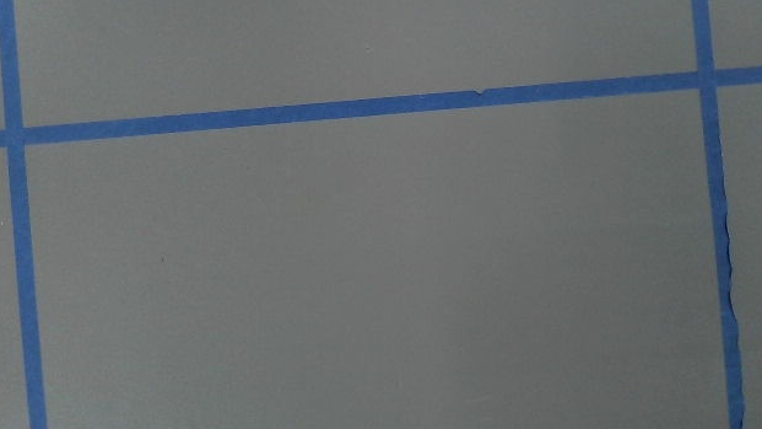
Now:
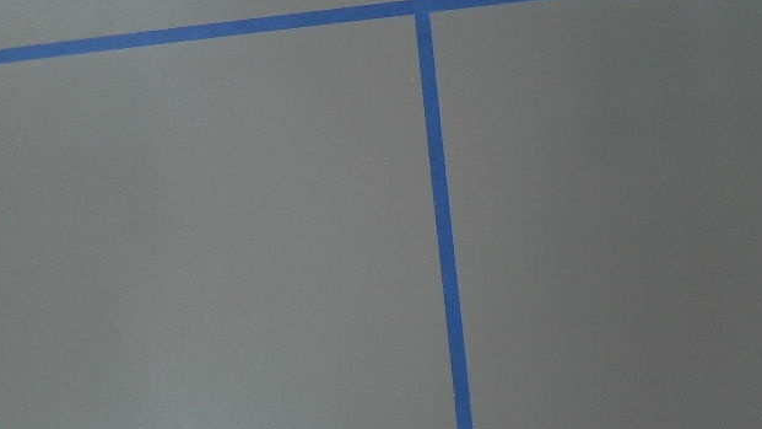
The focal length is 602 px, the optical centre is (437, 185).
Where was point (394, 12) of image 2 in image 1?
out of view
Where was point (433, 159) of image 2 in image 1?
[25, 313]
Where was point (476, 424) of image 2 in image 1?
out of view
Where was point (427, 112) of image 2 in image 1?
[19, 260]
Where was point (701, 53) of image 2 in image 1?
[324, 200]
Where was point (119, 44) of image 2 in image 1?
out of view
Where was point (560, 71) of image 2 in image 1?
[168, 218]
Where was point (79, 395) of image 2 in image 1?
out of view
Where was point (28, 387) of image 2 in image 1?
out of view
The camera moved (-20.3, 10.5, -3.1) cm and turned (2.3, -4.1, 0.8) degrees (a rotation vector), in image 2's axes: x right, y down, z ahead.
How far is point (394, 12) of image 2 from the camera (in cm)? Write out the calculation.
Match in image 1: out of view, so can't triangulate
Depth ~ 38.5 cm
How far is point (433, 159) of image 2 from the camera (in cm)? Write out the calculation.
Match in image 1: (25, 313)
Lens distortion: small
With the camera's turn undone = (25, 313) rotated by (-2.3, 4.1, -0.8) degrees = (84, 337)
Parallax in x = 84 - 433 = -349 px
Pixels from centre = 84 - 437 = -353 px
Depth = (focal length * move right - pixels from centre * move ahead) / parallax = (602 * (-20.3) - (-353) * (-3.1)) / (-349) = (-12220.6 - 1094.3) / (-349) = -13314.9 / (-349) = 38.2 cm
